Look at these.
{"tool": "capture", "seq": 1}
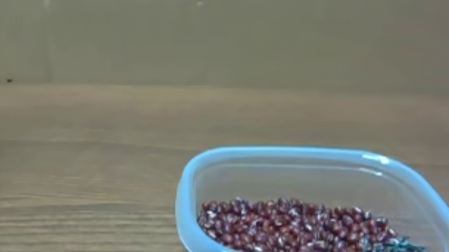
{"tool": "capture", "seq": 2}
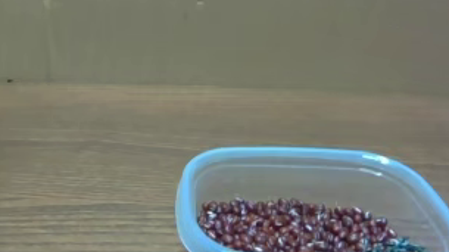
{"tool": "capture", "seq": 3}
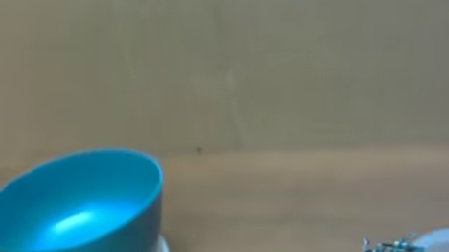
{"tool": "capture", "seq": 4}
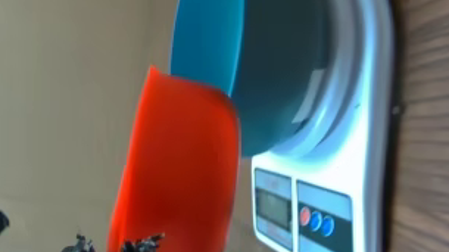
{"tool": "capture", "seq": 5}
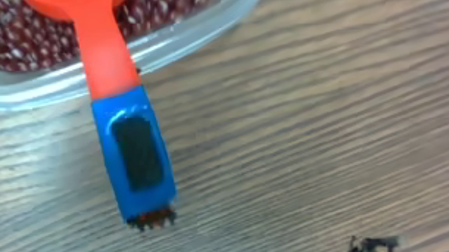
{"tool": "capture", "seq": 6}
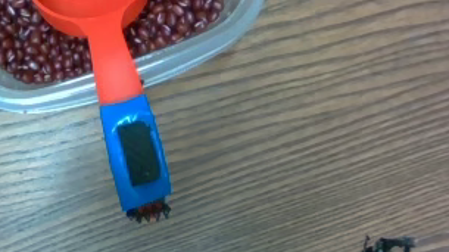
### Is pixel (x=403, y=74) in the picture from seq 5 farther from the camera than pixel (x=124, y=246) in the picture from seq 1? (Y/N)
N

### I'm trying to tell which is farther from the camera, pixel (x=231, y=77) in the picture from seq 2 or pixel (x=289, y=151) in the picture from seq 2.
pixel (x=231, y=77) in the picture from seq 2

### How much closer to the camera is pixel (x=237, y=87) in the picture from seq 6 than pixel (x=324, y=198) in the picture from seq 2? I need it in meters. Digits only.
0.075

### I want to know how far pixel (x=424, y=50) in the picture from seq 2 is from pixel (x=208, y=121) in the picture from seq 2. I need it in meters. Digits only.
0.282

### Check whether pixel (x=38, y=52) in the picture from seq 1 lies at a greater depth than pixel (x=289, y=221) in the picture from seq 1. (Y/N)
Y

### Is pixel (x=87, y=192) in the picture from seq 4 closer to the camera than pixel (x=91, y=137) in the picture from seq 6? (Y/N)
N

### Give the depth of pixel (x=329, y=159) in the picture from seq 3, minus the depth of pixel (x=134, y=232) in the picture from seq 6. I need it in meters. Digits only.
0.336

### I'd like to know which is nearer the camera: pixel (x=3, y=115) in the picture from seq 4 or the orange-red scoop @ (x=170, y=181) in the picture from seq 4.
orange-red scoop @ (x=170, y=181) in the picture from seq 4

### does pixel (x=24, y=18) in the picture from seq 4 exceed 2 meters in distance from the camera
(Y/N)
N

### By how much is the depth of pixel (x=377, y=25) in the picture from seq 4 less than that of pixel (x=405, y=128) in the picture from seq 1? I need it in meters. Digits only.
0.266

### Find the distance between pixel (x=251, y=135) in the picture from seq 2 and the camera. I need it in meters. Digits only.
0.527

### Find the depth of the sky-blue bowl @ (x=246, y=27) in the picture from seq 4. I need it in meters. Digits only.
0.259

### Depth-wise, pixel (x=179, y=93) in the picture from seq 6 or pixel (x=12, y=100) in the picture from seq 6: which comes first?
pixel (x=12, y=100) in the picture from seq 6

